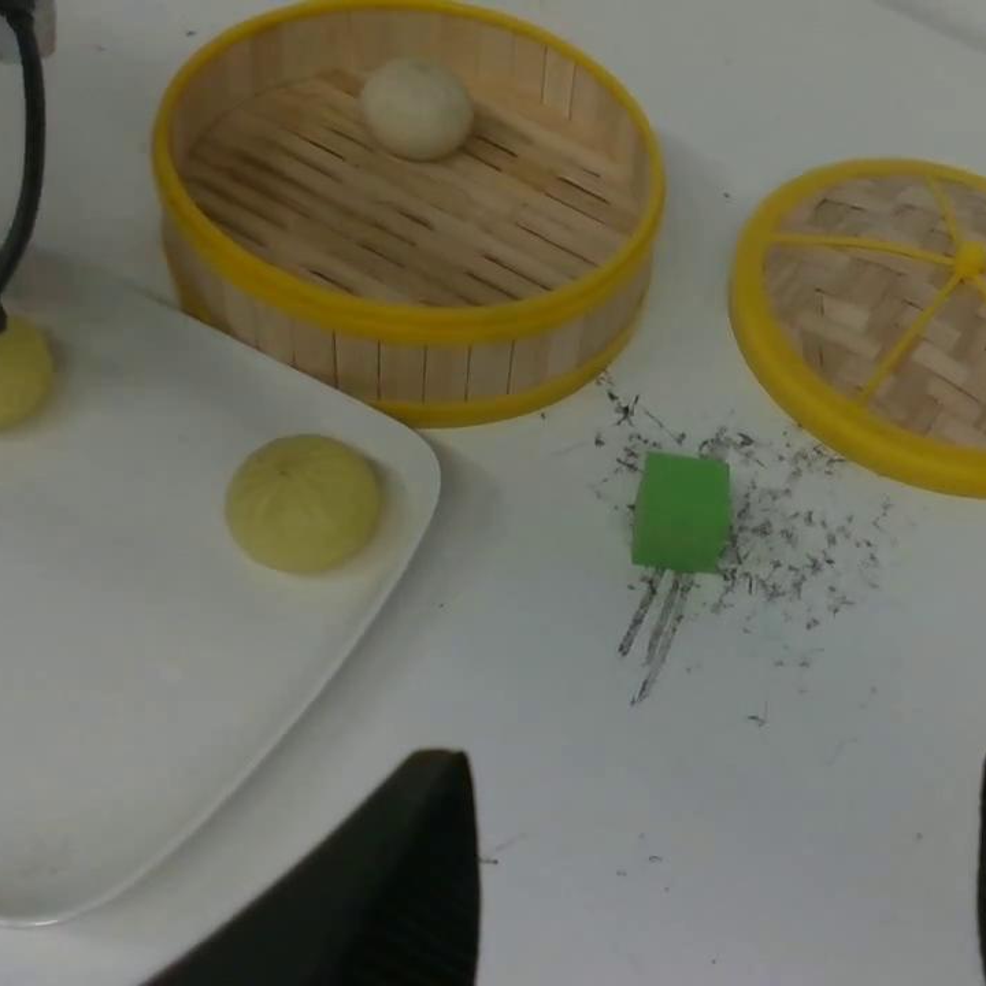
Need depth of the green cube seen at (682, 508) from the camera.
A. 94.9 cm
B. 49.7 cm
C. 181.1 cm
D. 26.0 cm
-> B
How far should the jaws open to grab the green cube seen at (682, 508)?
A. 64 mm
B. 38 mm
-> B
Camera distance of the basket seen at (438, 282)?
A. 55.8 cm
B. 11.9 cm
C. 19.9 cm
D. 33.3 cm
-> A
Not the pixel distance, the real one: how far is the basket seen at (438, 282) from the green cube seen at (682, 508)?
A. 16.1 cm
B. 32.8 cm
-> A
